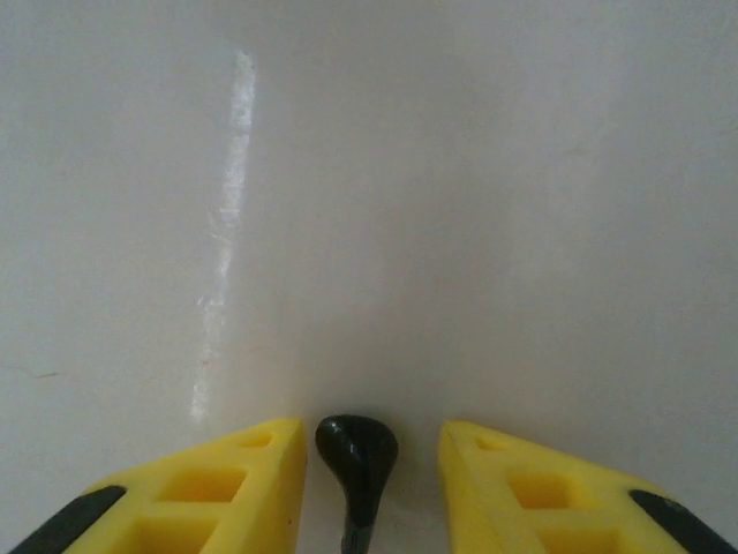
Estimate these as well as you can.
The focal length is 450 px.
Operator: If I drew a straight line from the black earbud near (359, 456) to the surface at (190, 474), how long would it be? Roughly is fine.
Robot: 3 cm.
Operator: If I drew a straight line from the surface at (227, 217) to the surface at (535, 332), how long would it be? Roughly is fine.
Robot: 7 cm.
Operator: If I drew a straight line from the surface at (645, 178) to the surface at (302, 158), how long would it be? Roughly is fine.
Robot: 6 cm.
